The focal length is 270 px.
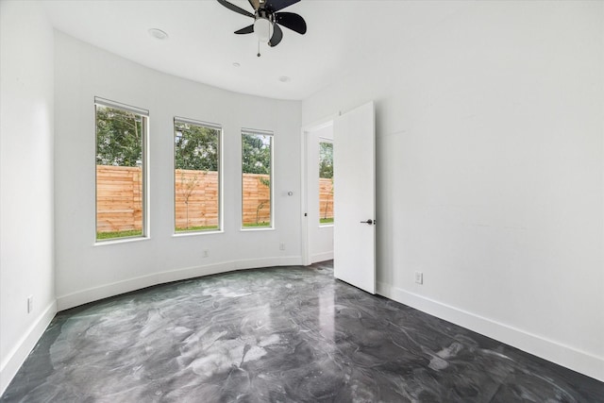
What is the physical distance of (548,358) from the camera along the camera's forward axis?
1993mm

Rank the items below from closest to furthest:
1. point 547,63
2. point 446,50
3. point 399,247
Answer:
point 547,63
point 446,50
point 399,247

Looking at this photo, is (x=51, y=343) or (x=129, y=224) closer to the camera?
(x=51, y=343)

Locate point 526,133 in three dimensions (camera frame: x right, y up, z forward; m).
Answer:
(1.77, 0.54, 2.12)

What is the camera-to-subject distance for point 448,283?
2.65m

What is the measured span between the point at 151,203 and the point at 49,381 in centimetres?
225

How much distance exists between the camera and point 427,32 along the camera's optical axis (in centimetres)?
279

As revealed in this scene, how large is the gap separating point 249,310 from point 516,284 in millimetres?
2476

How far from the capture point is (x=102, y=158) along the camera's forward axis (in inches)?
130

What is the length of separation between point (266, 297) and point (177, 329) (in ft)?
3.47

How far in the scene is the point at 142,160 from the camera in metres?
3.68

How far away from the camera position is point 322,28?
2764 millimetres

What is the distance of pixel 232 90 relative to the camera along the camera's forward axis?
14.1ft

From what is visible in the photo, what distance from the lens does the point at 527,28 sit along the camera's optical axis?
211cm

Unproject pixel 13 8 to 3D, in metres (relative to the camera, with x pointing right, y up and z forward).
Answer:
(-2.08, 1.39, 1.94)

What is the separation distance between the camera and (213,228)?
4.33m

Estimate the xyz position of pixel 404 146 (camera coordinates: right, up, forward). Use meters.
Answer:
(1.16, 0.62, 3.05)

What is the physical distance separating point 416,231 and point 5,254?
134 inches

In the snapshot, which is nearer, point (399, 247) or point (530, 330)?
point (530, 330)

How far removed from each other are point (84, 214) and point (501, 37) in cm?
450

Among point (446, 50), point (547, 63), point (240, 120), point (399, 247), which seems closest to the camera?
point (547, 63)

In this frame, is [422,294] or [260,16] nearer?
[260,16]

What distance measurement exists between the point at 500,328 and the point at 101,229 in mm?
4310
